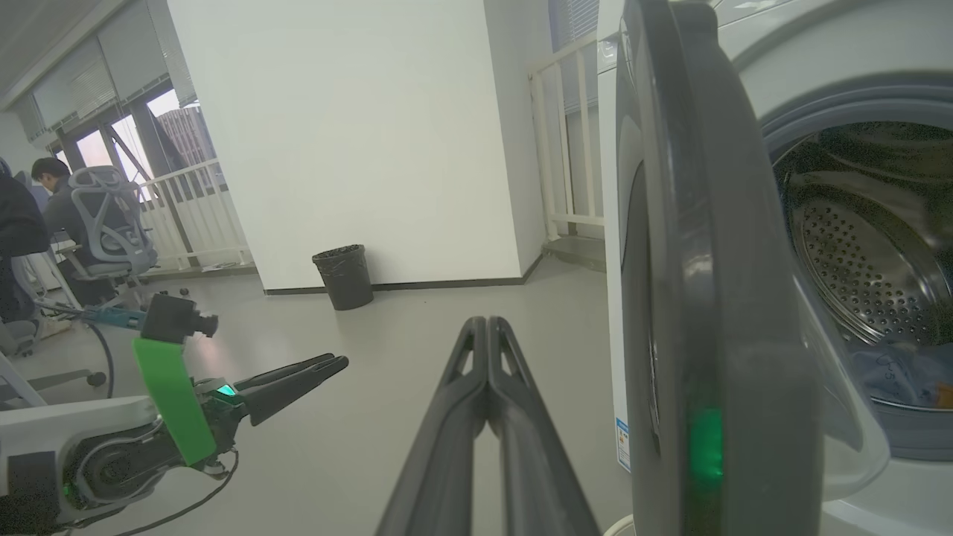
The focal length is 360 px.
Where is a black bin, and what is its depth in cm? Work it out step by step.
Location: (342, 275)
Opposite edges: (324, 284), (368, 272)
Apparent span = √((368 − 324)² + (284 − 272)²) = 46 px
Real span ≈ 21.7 cm
Depth = focal length × real span / apparent span = 360 × 21.7 / 46 = 169.8 cm
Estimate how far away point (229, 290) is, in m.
2.71
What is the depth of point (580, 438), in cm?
78.7
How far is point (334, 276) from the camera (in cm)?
179.0
